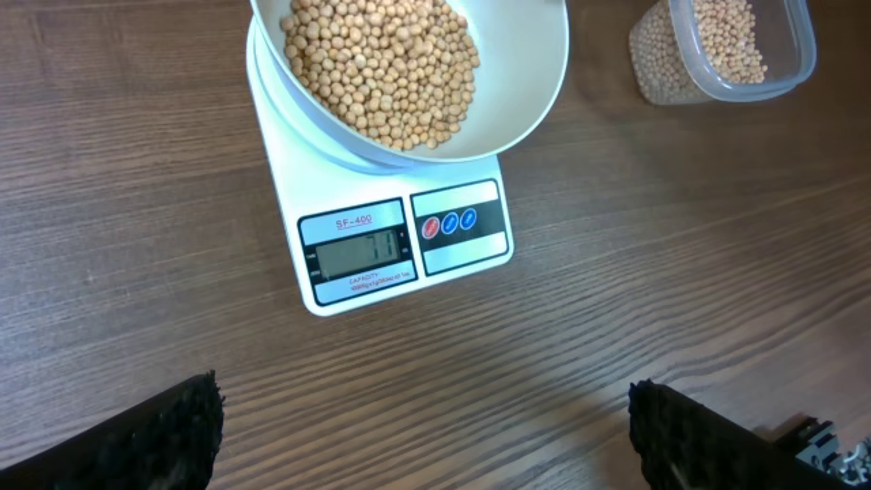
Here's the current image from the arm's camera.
How far to the left or right of where the gripper is pointing is the white bowl @ x=519, y=27? -> 2.0 inches to the right.
Work out how far the gripper fingertips are from the scale @ x=398, y=229. -> 7.8 inches.
gripper pushed 20 inches where it points... still short of the white bowl @ x=519, y=27? Reply YES or NO. -> NO.
